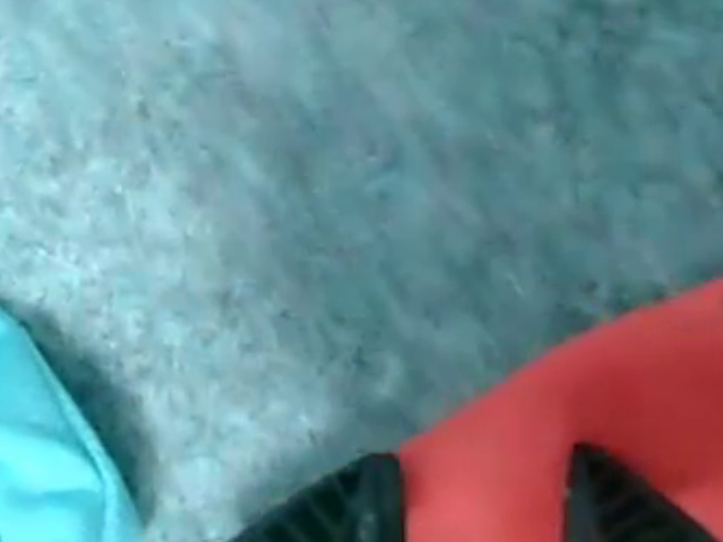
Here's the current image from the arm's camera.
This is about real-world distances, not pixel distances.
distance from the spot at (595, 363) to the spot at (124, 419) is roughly 0.067 m
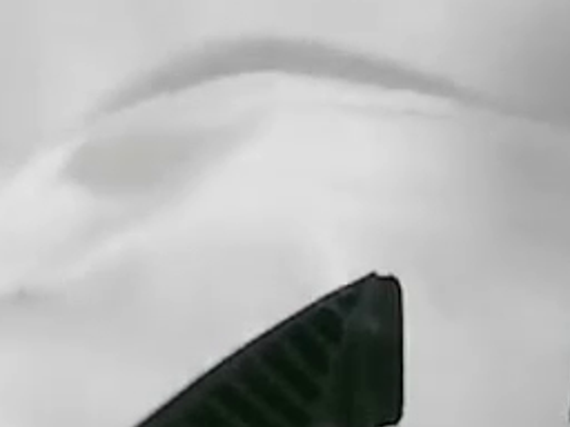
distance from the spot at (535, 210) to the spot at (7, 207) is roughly 0.085 m
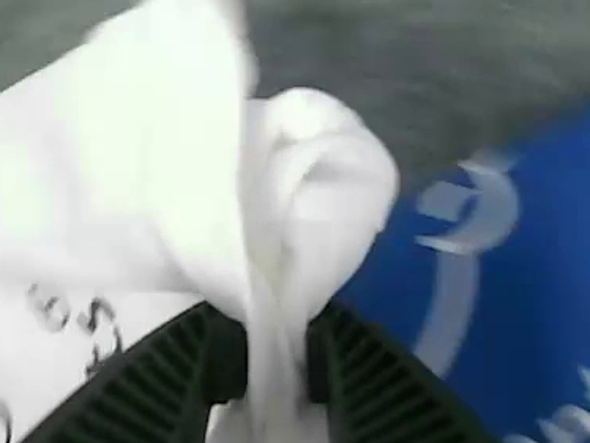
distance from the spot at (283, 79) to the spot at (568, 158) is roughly 0.106 m
